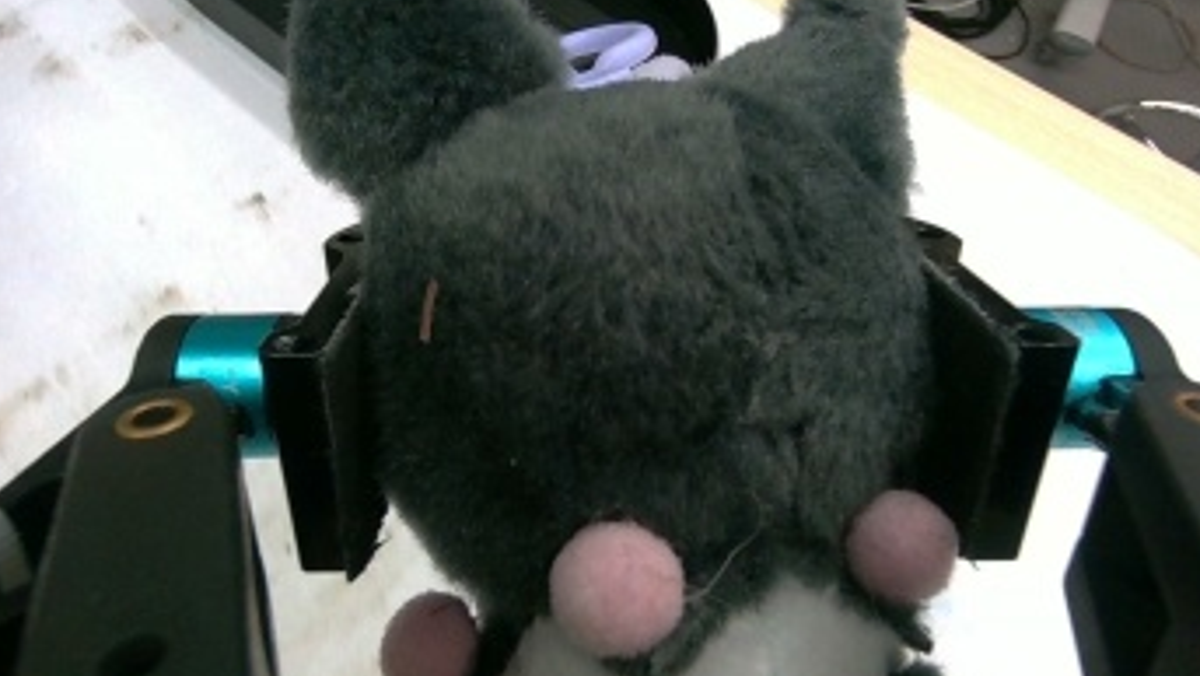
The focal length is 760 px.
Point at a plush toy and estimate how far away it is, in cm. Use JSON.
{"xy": [641, 306], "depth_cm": 7.4}
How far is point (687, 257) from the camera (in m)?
0.076
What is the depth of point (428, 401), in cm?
8.2
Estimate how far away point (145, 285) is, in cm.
27.8
